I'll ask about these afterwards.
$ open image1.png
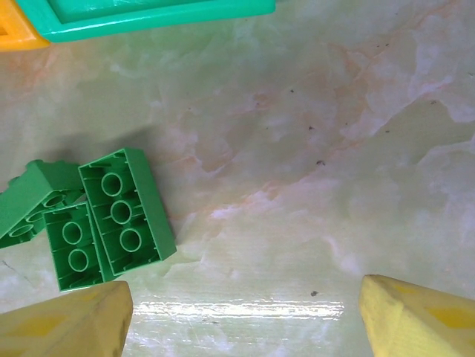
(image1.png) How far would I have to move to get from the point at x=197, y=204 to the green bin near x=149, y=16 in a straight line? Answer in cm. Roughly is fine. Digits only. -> 10
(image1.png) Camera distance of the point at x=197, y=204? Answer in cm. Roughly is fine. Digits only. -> 17
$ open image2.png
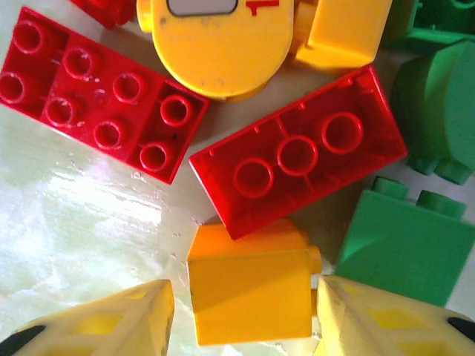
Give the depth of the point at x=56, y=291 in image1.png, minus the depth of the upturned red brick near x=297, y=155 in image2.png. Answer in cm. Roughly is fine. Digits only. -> 10
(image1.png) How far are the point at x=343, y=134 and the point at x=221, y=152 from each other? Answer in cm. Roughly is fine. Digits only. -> 7
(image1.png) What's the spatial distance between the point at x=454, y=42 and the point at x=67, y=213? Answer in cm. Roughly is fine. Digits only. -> 23
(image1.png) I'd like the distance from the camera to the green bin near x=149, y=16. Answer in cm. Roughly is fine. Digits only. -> 14
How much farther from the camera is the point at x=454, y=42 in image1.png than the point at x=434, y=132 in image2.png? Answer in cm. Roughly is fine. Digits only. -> 5
